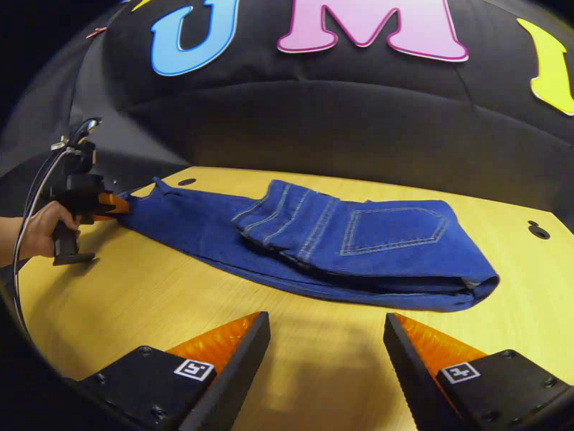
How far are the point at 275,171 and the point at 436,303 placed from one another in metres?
0.488

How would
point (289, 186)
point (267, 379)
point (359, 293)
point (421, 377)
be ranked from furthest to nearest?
point (289, 186) → point (359, 293) → point (267, 379) → point (421, 377)

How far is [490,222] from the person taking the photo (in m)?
0.284

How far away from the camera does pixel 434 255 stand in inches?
6.85

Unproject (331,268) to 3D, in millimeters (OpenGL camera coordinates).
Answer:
(39, -55, -199)

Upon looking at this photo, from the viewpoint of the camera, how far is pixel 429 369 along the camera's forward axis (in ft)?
0.201

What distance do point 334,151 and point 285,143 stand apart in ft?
0.376

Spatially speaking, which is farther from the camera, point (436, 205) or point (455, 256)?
point (436, 205)

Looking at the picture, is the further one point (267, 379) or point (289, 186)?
point (289, 186)

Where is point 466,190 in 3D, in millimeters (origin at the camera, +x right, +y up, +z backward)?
(381, 64, -377)

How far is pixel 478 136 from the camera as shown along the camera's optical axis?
0.293 metres

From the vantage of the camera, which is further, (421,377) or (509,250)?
(509,250)

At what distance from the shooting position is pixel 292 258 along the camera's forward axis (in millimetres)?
218

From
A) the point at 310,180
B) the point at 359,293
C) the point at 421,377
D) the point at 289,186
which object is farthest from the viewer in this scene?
the point at 310,180

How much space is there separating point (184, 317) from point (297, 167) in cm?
43.9

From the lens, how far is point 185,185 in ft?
1.783

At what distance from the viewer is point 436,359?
67 millimetres

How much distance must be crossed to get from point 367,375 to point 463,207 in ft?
1.278

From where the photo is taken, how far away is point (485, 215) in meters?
0.306

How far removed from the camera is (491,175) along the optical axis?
323 mm

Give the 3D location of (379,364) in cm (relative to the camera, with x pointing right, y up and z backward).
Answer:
(6.6, -13.1, -13.0)

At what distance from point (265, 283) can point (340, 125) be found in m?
0.362

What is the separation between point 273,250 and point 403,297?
138 millimetres
